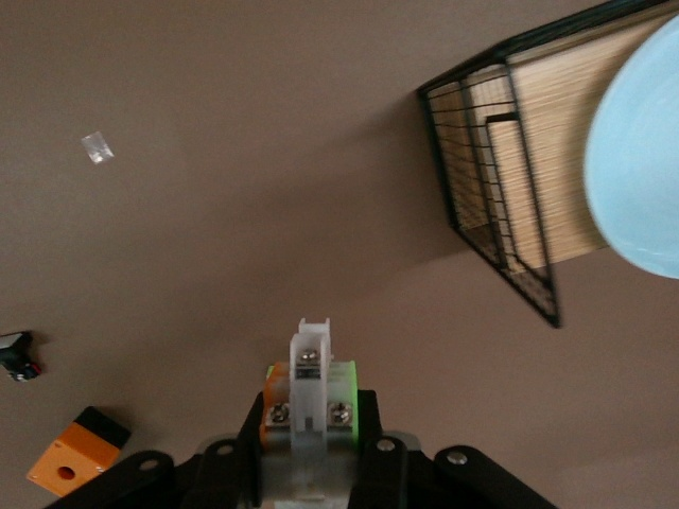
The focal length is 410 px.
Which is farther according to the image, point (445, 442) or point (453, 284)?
point (445, 442)

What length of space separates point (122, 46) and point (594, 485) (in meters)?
0.811

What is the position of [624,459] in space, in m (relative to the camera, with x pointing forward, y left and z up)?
(0.567, -0.392, -0.279)

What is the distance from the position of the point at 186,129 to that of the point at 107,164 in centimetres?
9.8

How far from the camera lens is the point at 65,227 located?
47.0cm

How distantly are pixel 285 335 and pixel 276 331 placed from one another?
0.013 metres

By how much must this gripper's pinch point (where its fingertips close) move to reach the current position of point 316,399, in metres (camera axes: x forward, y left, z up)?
(-0.046, -0.003, 0.022)

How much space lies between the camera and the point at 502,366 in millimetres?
523

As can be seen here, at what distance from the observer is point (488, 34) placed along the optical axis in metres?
0.404

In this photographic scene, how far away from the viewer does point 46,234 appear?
473mm

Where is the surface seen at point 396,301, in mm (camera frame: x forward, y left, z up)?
(496, -64, -51)

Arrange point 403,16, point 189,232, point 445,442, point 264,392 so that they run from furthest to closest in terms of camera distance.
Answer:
point 445,442 > point 189,232 > point 403,16 > point 264,392

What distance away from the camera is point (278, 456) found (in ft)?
0.395

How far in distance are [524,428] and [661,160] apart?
40.2cm

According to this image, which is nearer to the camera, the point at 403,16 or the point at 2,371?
the point at 403,16

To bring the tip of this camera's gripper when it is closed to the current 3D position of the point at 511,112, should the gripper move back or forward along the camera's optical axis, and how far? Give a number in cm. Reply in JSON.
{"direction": "forward", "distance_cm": 7.4}

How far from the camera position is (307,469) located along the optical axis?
12.0cm

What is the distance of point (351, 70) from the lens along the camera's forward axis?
0.416m

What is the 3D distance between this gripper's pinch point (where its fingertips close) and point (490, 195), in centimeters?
22.7

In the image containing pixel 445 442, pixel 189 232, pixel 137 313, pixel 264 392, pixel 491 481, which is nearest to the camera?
pixel 491 481

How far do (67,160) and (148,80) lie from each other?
0.425 feet

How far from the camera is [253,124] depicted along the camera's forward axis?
43.3 cm

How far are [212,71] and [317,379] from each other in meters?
0.394

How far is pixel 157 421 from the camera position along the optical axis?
55.6cm

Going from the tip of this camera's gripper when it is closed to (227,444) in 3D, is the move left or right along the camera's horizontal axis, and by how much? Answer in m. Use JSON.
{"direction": "left", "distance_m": 0.023}

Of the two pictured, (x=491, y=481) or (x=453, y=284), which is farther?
(x=453, y=284)

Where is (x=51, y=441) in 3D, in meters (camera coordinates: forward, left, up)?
(0.569, 0.407, -0.255)
